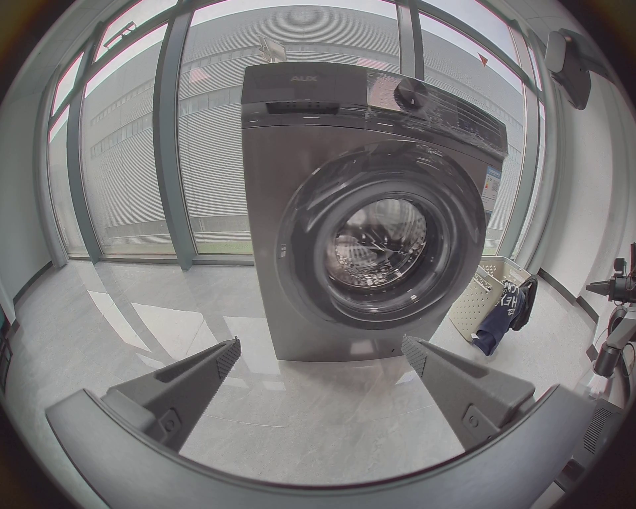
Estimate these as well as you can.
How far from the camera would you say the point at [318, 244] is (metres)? Its depth is about 0.345m.
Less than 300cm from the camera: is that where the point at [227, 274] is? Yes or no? yes
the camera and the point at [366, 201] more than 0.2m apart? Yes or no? yes
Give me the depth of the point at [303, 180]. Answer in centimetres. 29.3cm or so.
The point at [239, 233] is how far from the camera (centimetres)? 113.8cm.
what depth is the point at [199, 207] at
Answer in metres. Roughly 1.028m from the viewpoint.
